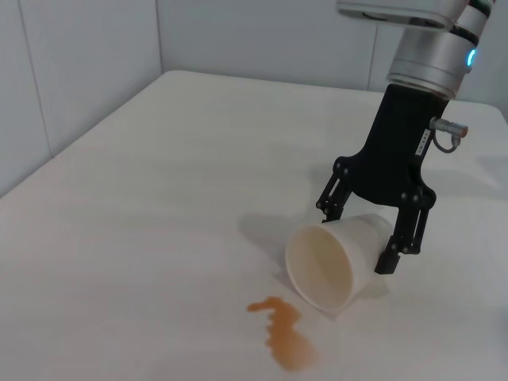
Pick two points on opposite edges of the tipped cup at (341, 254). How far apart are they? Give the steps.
True size ≈ 6.6 cm
Edge pixels: (312, 224), (369, 283)
Size in the image = sqrt((369 - 312)^2 + (283 - 224)^2) = 82 px
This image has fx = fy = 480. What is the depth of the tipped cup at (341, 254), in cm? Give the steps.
Distance = focal length * true size / size in the image = 480 * 6.6 / 82 = 38.6 cm
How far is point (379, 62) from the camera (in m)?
0.849
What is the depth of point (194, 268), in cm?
44.0
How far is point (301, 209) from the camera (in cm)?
53.2
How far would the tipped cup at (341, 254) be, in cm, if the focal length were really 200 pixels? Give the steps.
Distance = focal length * true size / size in the image = 200 * 6.6 / 82 = 16.1 cm
